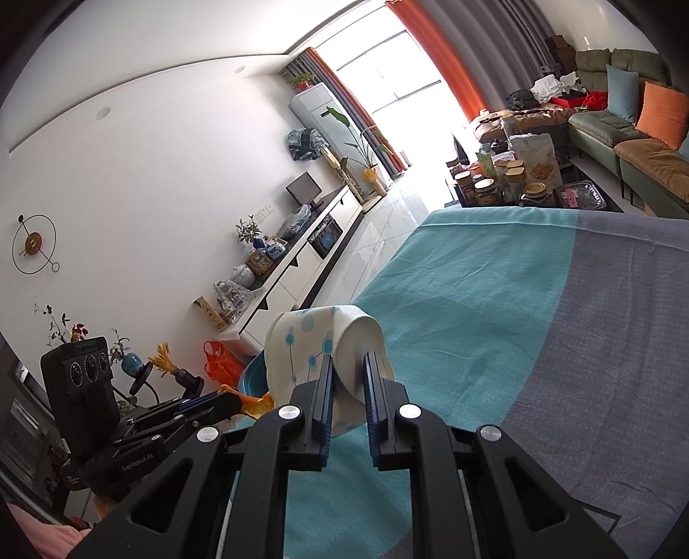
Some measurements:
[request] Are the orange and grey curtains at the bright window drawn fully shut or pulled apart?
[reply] Pulled apart
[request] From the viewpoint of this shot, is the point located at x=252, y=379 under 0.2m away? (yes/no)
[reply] No.
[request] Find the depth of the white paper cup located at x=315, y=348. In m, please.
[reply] 0.139
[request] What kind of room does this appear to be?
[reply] It appears to be a living room in a home.
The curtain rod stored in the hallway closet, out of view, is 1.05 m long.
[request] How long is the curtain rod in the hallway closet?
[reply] The curtain rod is 1.05 m long.
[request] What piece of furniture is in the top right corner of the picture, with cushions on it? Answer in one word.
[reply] Sofa
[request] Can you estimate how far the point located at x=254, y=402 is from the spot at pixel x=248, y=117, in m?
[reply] 3.160
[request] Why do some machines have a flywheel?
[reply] A flywheel stores rotational energy and helps keep the machine's speed steady.
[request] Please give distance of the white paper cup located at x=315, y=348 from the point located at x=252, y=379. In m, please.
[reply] 0.392
